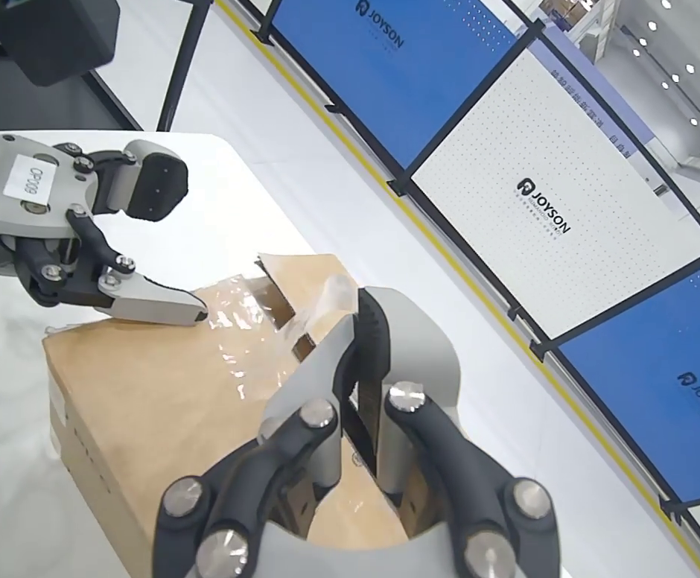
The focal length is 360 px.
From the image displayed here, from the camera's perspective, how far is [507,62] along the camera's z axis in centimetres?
190.4

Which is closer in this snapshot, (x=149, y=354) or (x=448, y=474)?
(x=448, y=474)

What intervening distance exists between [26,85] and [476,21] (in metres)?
2.055

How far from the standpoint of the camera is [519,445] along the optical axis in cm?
165.5

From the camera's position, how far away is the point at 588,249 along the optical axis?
202.9 centimetres

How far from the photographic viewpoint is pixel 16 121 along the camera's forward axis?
0.684 metres

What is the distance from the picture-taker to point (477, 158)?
2.171 meters

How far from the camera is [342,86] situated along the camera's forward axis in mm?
2450

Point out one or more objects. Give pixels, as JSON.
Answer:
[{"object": "clear tape", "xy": [326, 294]}]

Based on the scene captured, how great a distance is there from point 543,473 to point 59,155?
80.47 inches

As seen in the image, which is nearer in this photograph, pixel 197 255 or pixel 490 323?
pixel 197 255

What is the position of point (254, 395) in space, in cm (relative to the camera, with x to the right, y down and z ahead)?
(-6.3, 7.1, 23.6)

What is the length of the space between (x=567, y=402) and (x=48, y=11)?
2.662m

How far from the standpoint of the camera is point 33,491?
0.274 metres

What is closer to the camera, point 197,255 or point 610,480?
point 197,255

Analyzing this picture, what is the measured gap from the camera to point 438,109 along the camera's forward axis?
2183 mm

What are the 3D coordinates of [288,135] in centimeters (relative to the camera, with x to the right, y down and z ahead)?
(-35.4, -82.2, 200.6)

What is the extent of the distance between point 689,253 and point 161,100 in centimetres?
269.0
